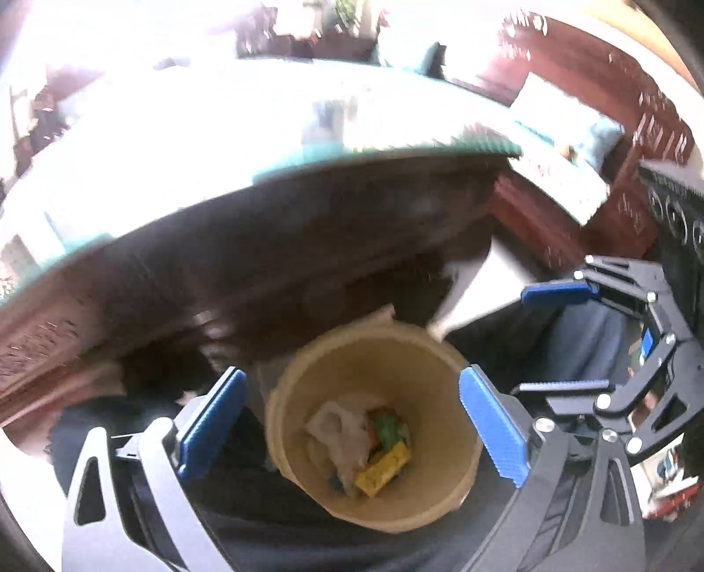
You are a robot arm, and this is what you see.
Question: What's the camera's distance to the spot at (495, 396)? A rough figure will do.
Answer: 84 mm

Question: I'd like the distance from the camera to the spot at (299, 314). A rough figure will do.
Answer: 318 mm

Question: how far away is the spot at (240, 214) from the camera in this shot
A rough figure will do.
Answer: 193 mm

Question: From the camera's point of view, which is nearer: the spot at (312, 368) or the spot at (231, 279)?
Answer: The spot at (231, 279)

